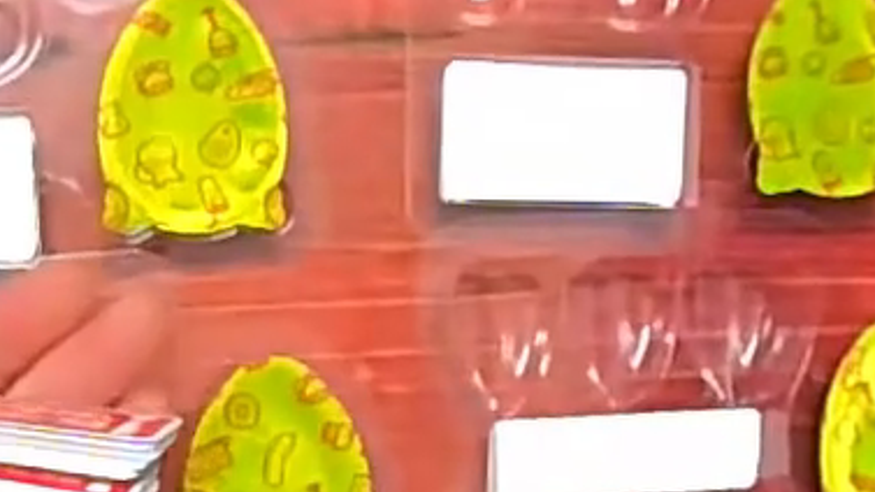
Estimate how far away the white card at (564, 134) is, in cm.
29.5
